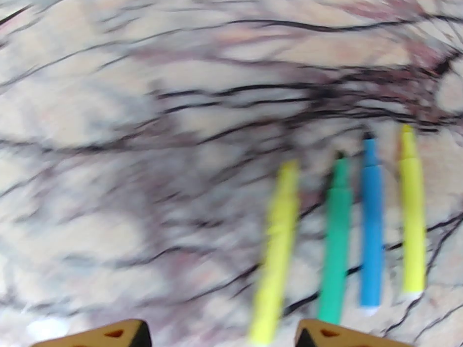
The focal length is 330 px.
> If the blue pen at (370, 173) were pushed straight toward the yellow pen at (285, 203), which way would it move from the camera's view, right or left?
Left
> Someone meant to say 'the right one' of the yellow pen at (285, 203) and the blue pen at (370, 173), as the camera sees them, but said 'the left one' by mistake. Which did they intend, the yellow pen at (285, 203) or the blue pen at (370, 173)?
The blue pen
